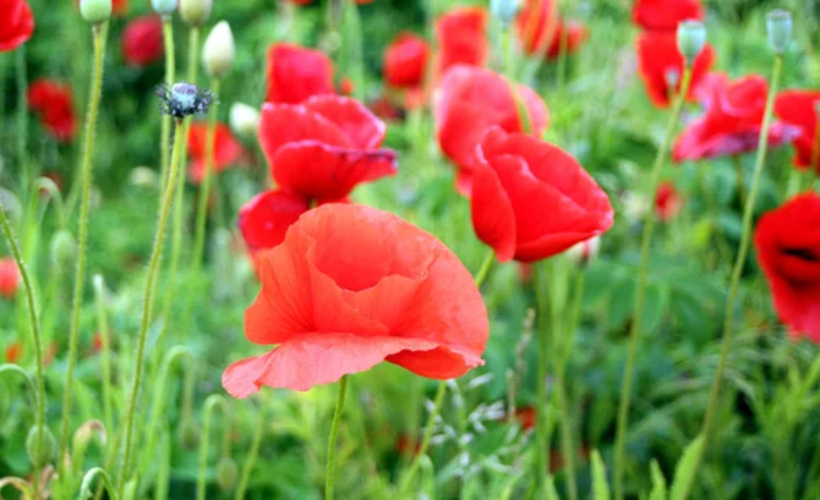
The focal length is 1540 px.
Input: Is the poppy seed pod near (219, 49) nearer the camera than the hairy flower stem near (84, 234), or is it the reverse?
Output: The hairy flower stem is closer to the camera.
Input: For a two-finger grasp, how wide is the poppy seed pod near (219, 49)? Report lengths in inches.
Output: roughly 0.4 in
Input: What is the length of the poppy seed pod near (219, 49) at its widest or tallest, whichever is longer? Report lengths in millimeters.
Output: Somewhere around 20 mm.
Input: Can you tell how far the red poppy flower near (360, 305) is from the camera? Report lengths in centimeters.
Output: I'd say 43.1 cm.
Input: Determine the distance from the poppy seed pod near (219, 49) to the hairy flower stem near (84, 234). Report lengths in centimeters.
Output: Around 10.4 cm.
